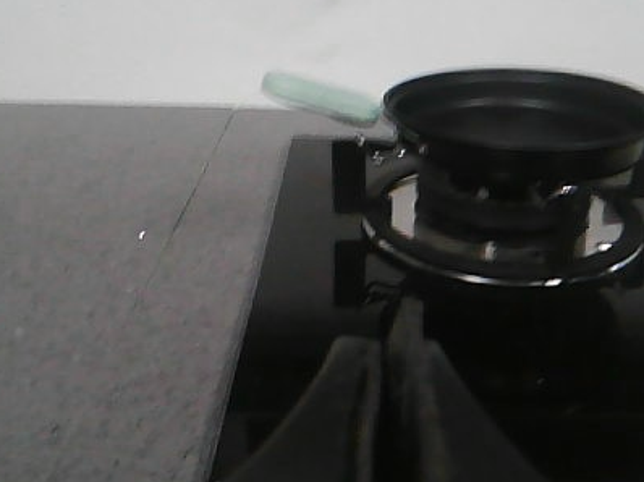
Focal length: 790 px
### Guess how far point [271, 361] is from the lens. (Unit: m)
About 0.376 m

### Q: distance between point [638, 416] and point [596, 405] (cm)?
About 1.8 cm

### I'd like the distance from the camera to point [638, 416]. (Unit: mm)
About 333 mm

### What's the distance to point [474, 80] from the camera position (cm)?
About 53.9 cm

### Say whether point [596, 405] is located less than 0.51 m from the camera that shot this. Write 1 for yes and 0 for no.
1

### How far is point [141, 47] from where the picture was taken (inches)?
About 29.4 in

